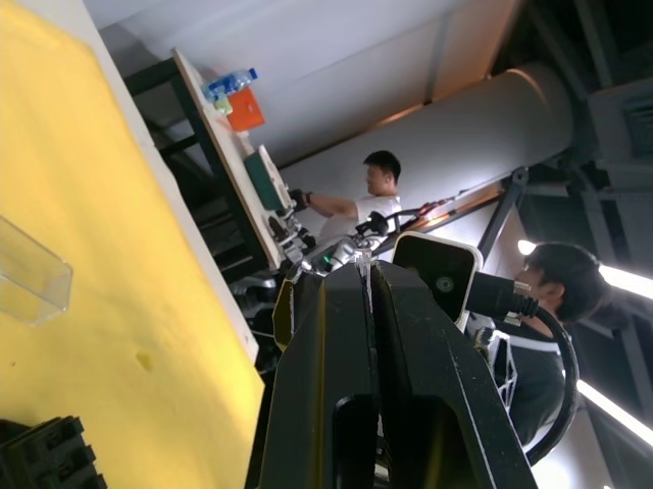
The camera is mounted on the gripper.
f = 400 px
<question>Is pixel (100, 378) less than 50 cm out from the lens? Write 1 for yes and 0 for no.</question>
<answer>1</answer>
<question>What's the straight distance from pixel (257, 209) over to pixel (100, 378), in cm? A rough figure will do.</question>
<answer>109 cm.</answer>
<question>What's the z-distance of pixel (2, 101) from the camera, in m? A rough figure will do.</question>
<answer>0.28 m.</answer>
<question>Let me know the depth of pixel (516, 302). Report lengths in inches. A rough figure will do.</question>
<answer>8 in.</answer>
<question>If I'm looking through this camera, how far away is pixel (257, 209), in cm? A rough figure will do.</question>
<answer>131 cm.</answer>
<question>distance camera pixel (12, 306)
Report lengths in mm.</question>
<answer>208 mm.</answer>
